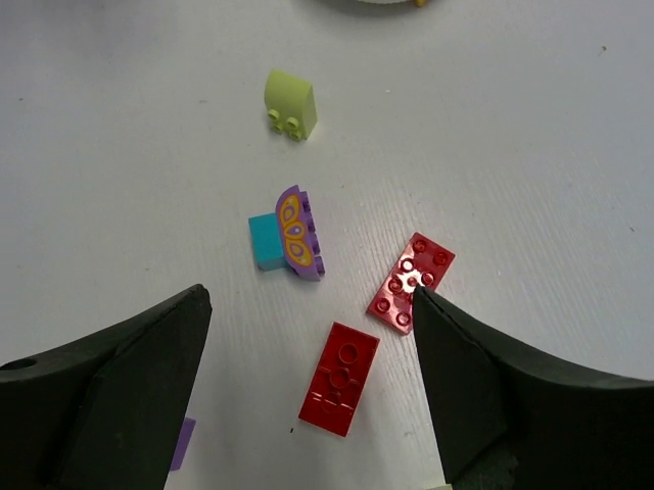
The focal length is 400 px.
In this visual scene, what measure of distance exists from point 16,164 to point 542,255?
1.374 ft

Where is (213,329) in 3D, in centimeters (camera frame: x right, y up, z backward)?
(-8.2, -5.6, -28.5)

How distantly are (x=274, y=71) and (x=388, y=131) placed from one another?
9.8 cm

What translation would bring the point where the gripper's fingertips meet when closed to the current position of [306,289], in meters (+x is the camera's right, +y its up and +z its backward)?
(-0.009, -0.011, -0.139)

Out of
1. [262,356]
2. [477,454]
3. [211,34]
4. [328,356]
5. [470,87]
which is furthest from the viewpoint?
[211,34]

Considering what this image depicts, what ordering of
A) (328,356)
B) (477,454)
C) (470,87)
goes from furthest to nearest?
1. (470,87)
2. (328,356)
3. (477,454)

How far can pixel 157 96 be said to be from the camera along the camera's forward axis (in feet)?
1.096

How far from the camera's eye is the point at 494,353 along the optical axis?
8.5cm

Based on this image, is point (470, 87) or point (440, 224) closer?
point (440, 224)

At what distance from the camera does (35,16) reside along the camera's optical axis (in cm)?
36.1

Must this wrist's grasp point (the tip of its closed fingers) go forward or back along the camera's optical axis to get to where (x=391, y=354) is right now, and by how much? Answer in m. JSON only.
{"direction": "forward", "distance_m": 0.126}

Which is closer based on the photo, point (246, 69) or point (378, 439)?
point (378, 439)

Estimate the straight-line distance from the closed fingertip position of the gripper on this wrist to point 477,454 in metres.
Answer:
0.080

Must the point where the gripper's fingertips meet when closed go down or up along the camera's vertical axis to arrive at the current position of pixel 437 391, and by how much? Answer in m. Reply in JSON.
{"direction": "down", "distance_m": 0.024}

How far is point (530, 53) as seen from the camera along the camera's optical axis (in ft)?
1.065

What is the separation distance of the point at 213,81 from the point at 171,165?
3.23 inches

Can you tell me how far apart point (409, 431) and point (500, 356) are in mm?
205

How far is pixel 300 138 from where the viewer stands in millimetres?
316

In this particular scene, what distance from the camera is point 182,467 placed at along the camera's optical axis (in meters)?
0.265

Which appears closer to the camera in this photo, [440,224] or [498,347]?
[498,347]

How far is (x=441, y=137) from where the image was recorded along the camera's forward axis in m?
0.311

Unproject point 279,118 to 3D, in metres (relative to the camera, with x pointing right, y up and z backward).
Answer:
(-0.036, 0.099, -0.299)

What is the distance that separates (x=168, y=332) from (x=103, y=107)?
0.998 ft

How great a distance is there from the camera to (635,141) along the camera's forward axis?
30.2cm

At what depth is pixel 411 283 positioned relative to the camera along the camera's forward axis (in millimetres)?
265

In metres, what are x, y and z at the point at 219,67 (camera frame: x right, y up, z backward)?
(-0.092, 0.156, -0.338)

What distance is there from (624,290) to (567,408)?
0.932ft
